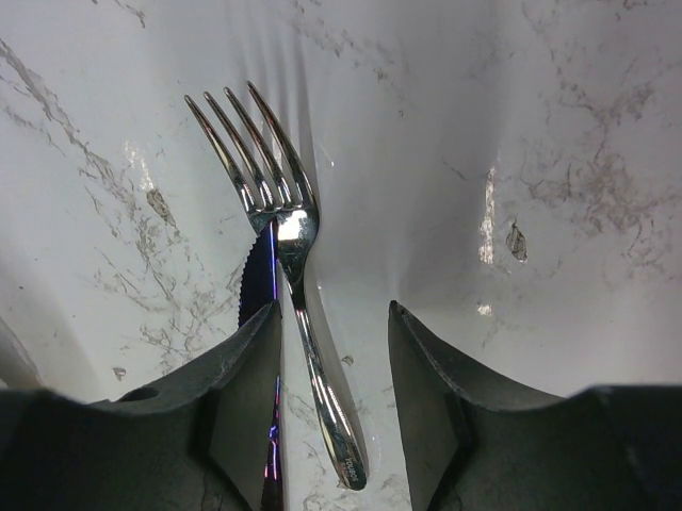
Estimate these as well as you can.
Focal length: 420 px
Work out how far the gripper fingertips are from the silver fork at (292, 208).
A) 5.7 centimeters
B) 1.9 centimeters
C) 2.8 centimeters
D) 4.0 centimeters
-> D) 4.0 centimeters
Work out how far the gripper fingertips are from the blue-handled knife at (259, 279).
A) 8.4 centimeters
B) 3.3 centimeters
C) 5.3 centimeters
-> B) 3.3 centimeters
